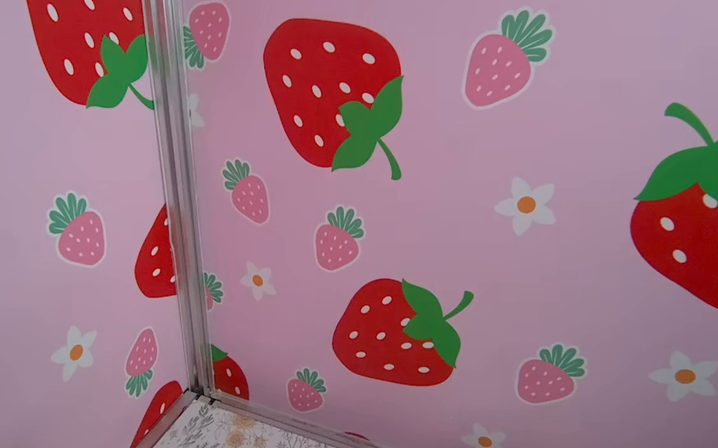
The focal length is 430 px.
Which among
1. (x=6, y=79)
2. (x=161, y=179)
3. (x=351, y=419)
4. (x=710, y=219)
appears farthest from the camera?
(x=351, y=419)

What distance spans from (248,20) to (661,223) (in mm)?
509

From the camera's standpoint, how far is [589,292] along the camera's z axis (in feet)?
1.689

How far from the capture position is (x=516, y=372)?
57.5 centimetres

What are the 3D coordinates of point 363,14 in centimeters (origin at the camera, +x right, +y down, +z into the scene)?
(0.2, -21.8, 48.3)

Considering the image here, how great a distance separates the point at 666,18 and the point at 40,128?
614 mm

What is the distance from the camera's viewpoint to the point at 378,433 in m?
0.679

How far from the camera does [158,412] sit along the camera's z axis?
661 millimetres

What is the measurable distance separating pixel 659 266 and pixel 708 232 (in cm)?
5.2

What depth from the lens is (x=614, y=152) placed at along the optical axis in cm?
46.1

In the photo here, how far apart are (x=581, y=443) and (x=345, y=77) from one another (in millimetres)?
536

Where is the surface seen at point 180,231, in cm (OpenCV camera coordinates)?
(-28.0, 1.2, 63.7)

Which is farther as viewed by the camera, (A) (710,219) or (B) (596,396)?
(B) (596,396)

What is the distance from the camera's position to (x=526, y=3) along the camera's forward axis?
17.24 inches

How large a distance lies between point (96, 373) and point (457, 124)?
1.785ft

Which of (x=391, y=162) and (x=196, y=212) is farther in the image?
(x=196, y=212)

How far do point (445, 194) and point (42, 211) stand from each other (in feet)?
1.494

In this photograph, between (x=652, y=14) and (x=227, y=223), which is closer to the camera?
(x=652, y=14)

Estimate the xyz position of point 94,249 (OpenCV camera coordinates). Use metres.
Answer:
(-0.335, 0.030, 0.505)

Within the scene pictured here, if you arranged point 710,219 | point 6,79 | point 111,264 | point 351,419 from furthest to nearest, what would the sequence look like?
1. point 351,419
2. point 111,264
3. point 710,219
4. point 6,79

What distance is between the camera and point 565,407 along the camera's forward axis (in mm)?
572

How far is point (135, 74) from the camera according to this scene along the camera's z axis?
0.530 m

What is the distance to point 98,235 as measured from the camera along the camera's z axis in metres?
0.508
